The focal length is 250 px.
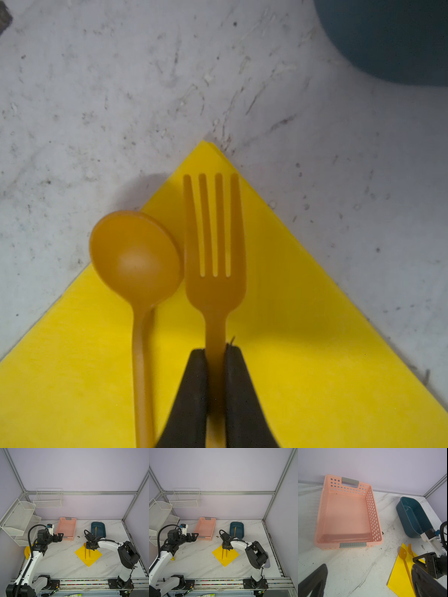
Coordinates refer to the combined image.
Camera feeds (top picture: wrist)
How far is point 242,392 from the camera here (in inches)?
2.83

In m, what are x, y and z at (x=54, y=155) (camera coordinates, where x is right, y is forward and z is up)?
(-0.082, 0.118, 0.031)

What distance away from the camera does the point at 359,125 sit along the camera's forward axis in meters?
0.104

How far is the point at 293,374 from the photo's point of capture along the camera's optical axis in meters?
0.117

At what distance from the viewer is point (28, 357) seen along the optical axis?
0.131 meters

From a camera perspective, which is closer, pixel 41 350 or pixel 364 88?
pixel 364 88

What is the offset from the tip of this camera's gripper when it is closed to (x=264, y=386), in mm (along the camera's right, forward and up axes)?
(24, 24, -22)

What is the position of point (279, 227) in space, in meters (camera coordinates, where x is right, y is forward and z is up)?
(0.024, 0.110, -0.001)

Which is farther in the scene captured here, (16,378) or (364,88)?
(16,378)

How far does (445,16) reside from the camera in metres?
0.093

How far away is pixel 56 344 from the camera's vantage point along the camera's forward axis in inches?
5.05

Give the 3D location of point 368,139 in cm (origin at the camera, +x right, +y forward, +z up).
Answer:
(5.8, 10.4, 3.2)

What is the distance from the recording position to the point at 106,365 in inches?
4.97

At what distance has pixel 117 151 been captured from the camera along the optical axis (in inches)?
4.50

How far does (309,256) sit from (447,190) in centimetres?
5.8

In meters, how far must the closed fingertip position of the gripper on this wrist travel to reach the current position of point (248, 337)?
0.027

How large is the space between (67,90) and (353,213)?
0.138 m

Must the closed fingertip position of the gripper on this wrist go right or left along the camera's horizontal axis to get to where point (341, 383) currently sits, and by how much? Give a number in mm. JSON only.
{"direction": "right", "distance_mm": 57}

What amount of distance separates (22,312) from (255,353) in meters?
0.123

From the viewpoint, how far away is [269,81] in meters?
0.105

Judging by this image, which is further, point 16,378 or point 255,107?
point 16,378

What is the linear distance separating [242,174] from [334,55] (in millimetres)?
57

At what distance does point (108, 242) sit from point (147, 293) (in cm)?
2.7

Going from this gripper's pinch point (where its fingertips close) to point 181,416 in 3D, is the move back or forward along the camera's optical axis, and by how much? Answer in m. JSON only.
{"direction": "back", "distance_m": 0.031}

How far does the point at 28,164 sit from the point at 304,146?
0.131m
